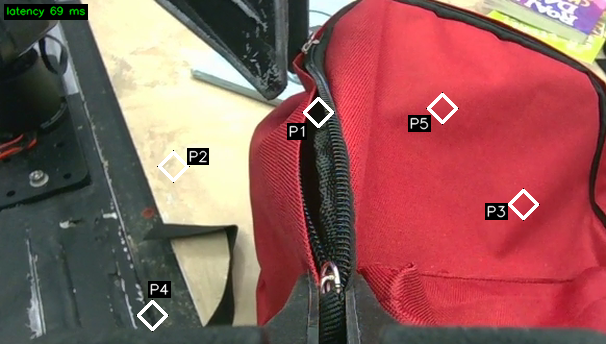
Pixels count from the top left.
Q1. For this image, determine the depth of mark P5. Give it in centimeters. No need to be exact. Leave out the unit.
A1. 25

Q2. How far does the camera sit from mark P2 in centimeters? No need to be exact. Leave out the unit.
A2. 40

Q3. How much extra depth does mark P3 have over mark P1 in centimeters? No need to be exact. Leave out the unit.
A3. 11

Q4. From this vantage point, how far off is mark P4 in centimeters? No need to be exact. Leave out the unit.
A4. 31

